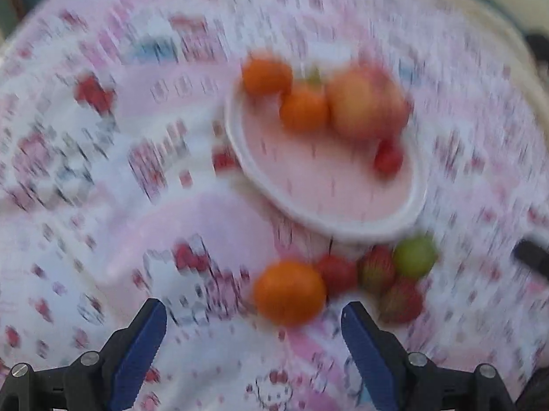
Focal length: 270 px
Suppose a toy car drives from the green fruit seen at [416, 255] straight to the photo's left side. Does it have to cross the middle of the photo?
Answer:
Yes
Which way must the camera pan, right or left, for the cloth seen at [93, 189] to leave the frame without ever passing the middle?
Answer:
Right
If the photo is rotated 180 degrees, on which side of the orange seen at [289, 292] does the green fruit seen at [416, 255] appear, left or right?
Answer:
Left
